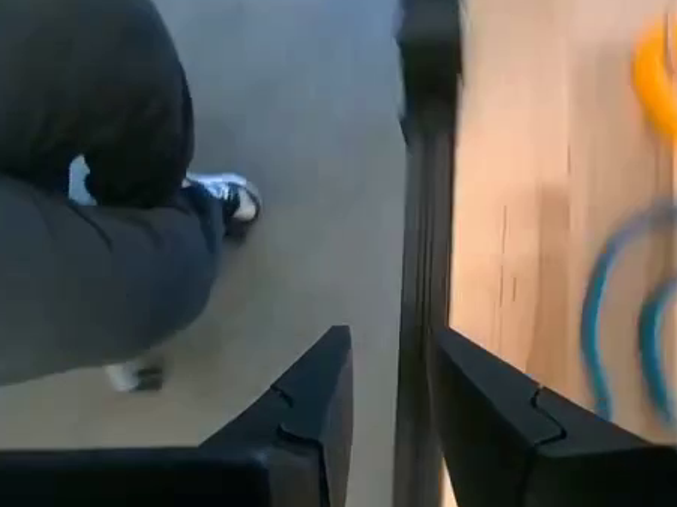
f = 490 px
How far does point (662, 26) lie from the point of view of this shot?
~21.6 centimeters.
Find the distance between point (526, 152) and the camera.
~22.0 centimeters.
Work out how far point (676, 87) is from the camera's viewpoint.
~21.2 centimeters.
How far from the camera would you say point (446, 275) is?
~21.9 centimeters.
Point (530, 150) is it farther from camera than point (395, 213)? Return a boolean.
False
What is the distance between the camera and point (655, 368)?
~19.9 centimeters.
